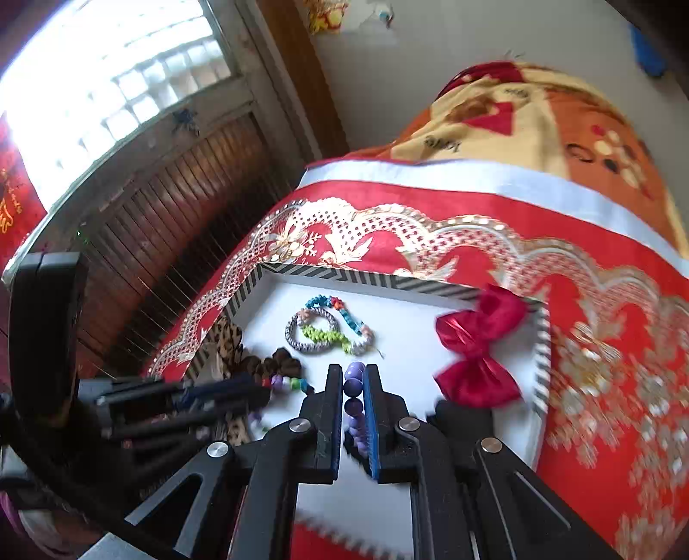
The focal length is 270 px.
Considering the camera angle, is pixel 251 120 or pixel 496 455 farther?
pixel 251 120

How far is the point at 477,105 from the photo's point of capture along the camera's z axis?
316 mm

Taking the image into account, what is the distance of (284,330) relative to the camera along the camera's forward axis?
28.2 cm

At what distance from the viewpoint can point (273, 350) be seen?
0.921 feet

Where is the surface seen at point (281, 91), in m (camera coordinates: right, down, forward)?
(-0.162, -0.531, 0.488)

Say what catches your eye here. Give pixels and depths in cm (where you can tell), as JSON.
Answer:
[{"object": "red bow", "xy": [476, 345], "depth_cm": 19.2}, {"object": "purple bead bracelet", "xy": [354, 386]}, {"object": "tray", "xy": [541, 345], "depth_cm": 17.6}, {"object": "folded orange blanket", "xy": [538, 116]}]

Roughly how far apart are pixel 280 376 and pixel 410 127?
1.581 feet

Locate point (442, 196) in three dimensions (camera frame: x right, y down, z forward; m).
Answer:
(0.120, -0.136, 0.297)

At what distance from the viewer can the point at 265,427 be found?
0.227 metres

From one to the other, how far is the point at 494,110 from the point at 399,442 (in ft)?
1.650

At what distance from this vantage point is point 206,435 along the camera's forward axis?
0.103 meters

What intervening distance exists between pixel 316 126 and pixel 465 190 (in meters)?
0.514

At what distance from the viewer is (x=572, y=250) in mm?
208

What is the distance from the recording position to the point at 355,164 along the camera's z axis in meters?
0.374

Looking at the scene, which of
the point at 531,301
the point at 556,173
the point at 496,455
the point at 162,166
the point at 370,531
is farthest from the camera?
the point at 162,166

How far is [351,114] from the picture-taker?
1.978 ft

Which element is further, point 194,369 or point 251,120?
point 251,120

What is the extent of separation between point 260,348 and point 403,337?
0.520ft
